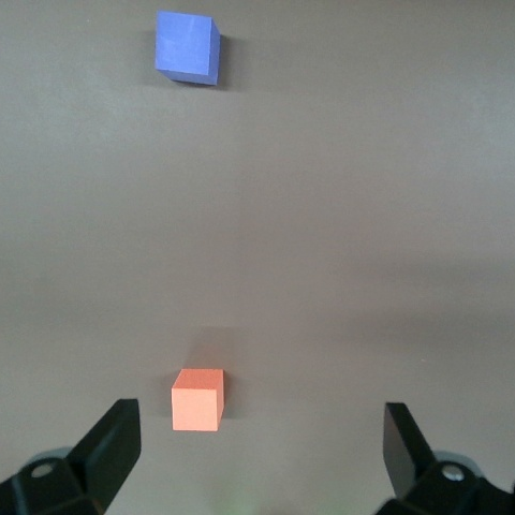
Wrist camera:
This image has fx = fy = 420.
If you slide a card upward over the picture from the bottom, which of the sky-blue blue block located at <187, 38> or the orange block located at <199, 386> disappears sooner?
the orange block
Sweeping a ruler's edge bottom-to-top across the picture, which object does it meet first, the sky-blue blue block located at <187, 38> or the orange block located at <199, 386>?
the orange block
